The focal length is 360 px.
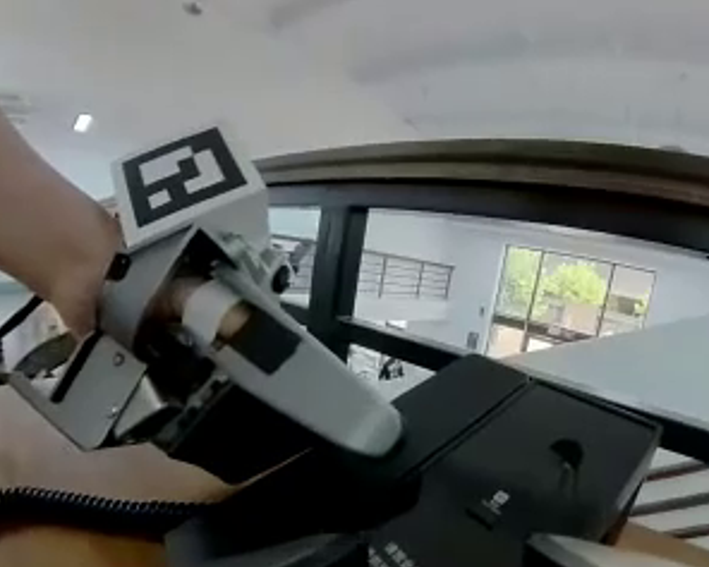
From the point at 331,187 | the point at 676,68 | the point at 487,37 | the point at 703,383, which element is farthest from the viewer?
the point at 487,37

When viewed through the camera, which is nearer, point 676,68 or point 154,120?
point 676,68

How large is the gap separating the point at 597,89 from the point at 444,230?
477.9 cm

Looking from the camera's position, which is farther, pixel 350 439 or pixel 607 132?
pixel 607 132

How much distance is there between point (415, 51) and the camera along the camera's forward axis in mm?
4790

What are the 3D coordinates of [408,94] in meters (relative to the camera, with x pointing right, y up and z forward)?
(0.755, 3.100, 5.751)

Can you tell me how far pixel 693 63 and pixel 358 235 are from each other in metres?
4.929

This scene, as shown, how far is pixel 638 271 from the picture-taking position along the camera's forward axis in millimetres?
5082

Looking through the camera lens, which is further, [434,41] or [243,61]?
[243,61]

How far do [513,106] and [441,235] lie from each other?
3.742 meters

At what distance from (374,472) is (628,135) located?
20.615ft

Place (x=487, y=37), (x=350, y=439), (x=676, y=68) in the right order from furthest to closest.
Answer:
(x=487, y=37)
(x=676, y=68)
(x=350, y=439)

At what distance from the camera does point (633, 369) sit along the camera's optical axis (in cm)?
137.8

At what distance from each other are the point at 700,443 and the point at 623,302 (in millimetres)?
6571

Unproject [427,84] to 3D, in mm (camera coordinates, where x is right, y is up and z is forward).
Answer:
(990, 3104, 5382)

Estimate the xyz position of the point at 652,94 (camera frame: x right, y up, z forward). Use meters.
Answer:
(3.537, 2.664, 3.504)

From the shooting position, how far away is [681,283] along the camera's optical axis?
14.649 feet

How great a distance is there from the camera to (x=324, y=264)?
22.33 inches

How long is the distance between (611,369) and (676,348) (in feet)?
1.149

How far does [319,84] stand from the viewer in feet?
19.956

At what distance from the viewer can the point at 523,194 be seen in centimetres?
33.2

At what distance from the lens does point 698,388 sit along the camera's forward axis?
113.2cm

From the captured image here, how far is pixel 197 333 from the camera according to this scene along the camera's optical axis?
158 mm
